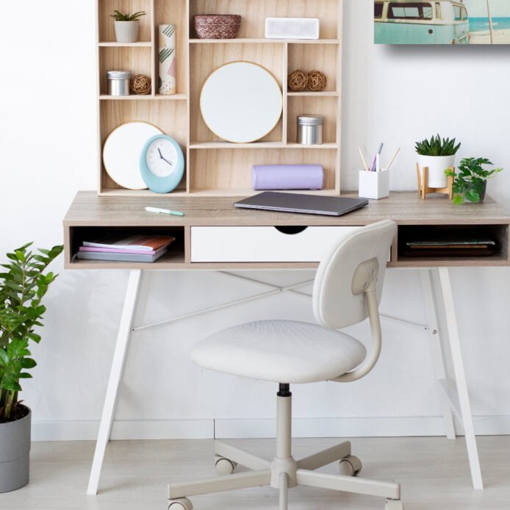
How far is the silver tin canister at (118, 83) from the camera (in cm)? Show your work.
Edges: (118, 70), (118, 96)
Physical size: about 8.1 cm
Apparent size = 96 - 70 = 26 px
Focal length: about 1000 px
Distance = focal length * physical size / apparent size = 1000 * 8.1 / 26 = 311.5 cm
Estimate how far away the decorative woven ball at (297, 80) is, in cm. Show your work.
Edges: (297, 69), (297, 92)
Physical size: about 7.2 cm
Apparent size = 92 - 69 = 23 px
Distance = focal length * physical size / apparent size = 1000 * 7.2 / 23 = 313.0 cm
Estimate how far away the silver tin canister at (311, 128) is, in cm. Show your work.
Edges: (310, 115), (310, 145)
Physical size: about 9.4 cm
Apparent size = 145 - 115 = 30 px
Distance = focal length * physical size / apparent size = 1000 * 9.4 / 30 = 313.3 cm
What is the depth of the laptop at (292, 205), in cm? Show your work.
Edges: (242, 199), (363, 207)
Physical size: about 35.3 cm
Apparent size = sqrt((363 - 242)^2 + (207 - 199)^2) = 121 px
Distance = focal length * physical size / apparent size = 1000 * 35.3 / 121 = 291.7 cm
